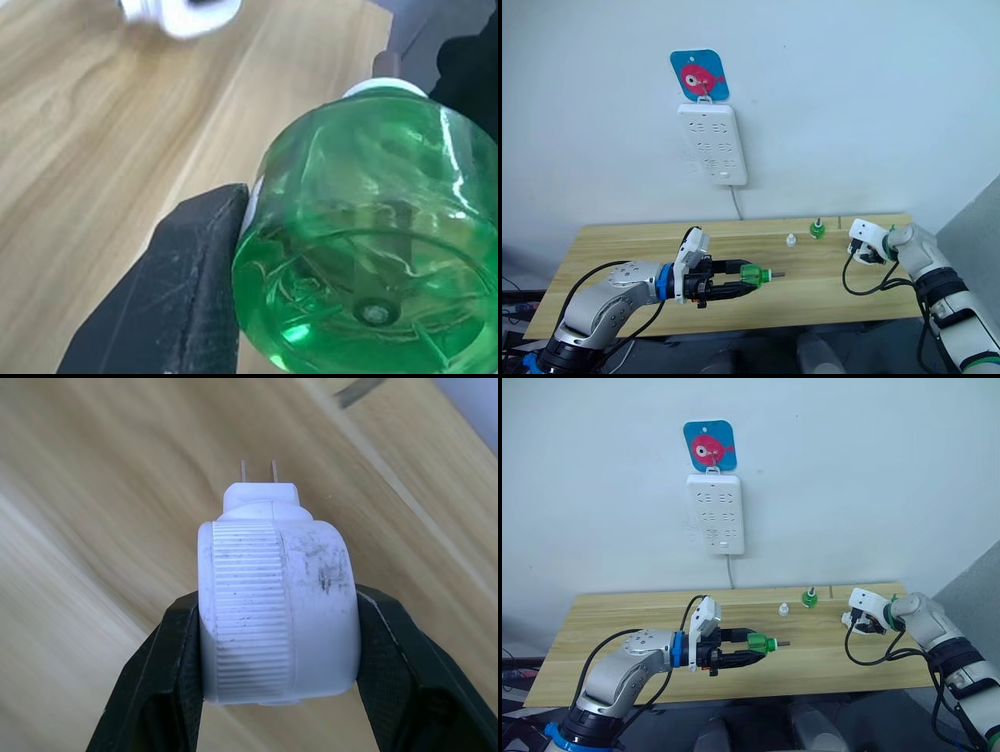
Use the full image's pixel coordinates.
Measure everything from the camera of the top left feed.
Query: camera-to-surface at 276,97 minus camera-to-surface at 229,222 in mm?
Result: The difference in camera distance, the surface at 276,97 minus the surface at 229,222, is 322 millimeters.
Query: How far is the surface at 165,286 from where the picture was taken in mm?
Result: The distance between the camera and the surface at 165,286 comes out to 70 millimeters.
Query: So how far away from us is the surface at 489,359 in this picture in mm?
Result: From the viewpoint of this photo, the surface at 489,359 is 89 millimeters away.
Query: What's the distance between the surface at 85,98 and the surface at 221,120 in mm?
Result: The real-world distance between the surface at 85,98 and the surface at 221,120 is approximately 79 millimeters.
Query: What's the depth to the surface at 85,98 in mm?
Result: The surface at 85,98 sits 354 millimeters from the camera.
Query: How far does the camera sit from the surface at 221,120 in mm?
Result: The estimated depth of the surface at 221,120 from the camera is 377 millimeters.
Query: What's the length of the vector from the surface at 339,264 to the surface at 489,359 in mm?
Result: The direct distance between the surface at 339,264 and the surface at 489,359 works out to 29 millimeters.
